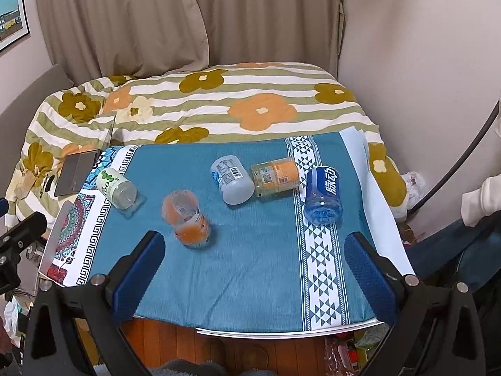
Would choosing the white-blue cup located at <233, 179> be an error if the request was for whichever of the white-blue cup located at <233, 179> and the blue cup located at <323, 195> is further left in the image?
no
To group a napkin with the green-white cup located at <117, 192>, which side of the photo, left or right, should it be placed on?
left
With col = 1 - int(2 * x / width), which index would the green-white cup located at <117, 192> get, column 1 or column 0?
column 1
